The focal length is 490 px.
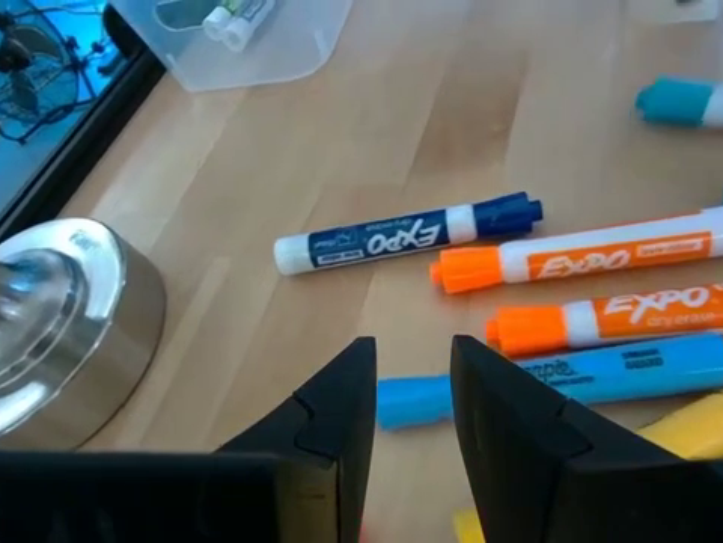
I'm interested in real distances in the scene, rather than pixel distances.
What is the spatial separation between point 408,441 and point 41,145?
2.50 m

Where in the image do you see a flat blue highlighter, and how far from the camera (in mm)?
[577, 376], 160 mm

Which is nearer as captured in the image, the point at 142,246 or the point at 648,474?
the point at 648,474

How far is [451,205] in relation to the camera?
9.23 inches

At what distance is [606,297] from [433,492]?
0.302 ft

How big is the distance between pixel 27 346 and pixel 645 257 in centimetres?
25.7

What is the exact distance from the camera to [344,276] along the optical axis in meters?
0.23

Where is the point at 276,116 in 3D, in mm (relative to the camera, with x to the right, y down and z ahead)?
(-55, -100, 319)

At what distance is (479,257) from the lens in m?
0.20

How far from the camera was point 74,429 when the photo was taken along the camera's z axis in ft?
0.69

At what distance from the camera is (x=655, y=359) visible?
15.5 centimetres

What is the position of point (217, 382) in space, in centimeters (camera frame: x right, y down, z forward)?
(-6.5, 5.0, 22.0)

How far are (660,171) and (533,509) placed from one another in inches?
7.64

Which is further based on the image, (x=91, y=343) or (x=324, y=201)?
(x=324, y=201)

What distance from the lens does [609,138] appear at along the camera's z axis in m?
0.23

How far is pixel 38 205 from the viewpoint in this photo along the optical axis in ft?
1.07

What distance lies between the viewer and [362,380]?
0.08 meters

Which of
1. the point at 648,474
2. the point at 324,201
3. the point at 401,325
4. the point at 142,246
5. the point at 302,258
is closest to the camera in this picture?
the point at 648,474
